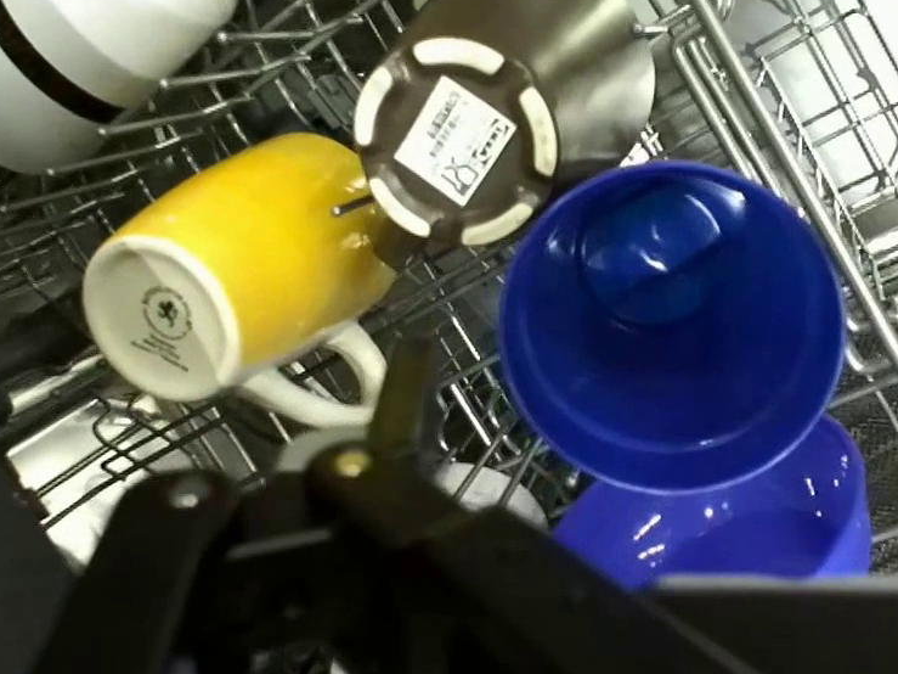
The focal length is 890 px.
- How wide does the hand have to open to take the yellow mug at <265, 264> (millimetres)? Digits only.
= 103
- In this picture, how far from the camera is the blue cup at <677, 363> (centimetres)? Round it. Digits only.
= 33
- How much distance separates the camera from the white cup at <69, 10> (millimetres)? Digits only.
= 326
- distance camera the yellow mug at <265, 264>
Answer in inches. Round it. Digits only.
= 11
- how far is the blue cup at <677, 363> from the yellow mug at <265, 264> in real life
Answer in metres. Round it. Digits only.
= 0.15
